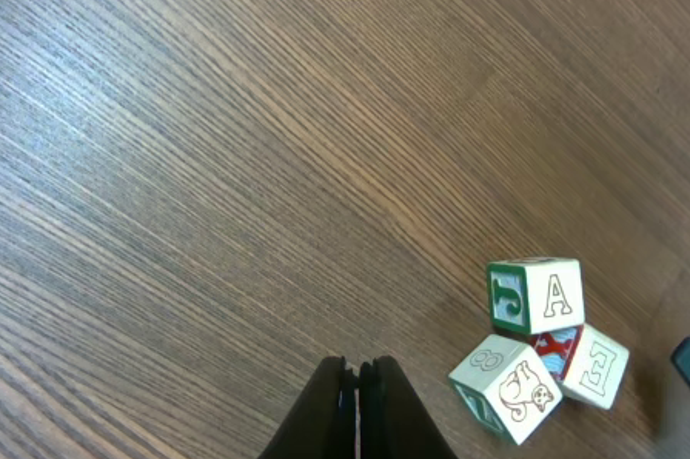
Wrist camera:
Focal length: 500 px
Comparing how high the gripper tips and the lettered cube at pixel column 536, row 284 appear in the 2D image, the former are lower.
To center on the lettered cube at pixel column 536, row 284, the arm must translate right.
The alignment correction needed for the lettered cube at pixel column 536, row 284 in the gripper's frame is 7.5 cm right and 5.3 cm down.
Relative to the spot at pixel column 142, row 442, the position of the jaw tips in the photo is higher.
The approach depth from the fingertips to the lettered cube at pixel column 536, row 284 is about 10.8 cm.
